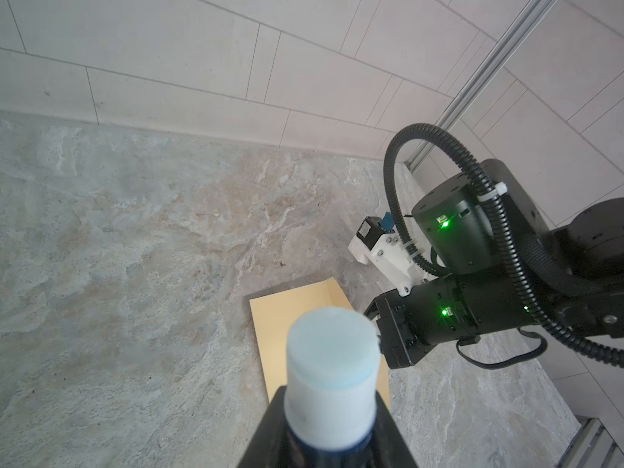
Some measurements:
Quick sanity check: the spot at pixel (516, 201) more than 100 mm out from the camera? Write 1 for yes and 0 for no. 1
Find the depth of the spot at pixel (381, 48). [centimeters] Its depth is about 54.9 cm.
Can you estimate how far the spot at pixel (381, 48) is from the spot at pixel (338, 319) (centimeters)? My estimate is 61.8 cm.
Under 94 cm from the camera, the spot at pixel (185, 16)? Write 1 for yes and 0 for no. 1
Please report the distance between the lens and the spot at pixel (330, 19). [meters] 0.481 m, roughly.
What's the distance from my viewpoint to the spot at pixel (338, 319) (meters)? Close to 0.078 m.
